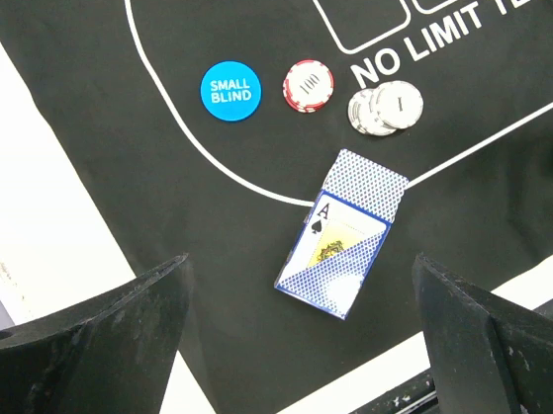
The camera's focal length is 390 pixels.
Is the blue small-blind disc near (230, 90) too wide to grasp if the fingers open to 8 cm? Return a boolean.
False
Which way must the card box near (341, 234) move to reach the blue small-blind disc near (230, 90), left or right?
Left
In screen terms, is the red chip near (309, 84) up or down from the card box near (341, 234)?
Up
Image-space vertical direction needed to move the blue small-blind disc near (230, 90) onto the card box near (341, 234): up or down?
Down
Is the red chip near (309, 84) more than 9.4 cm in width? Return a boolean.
False
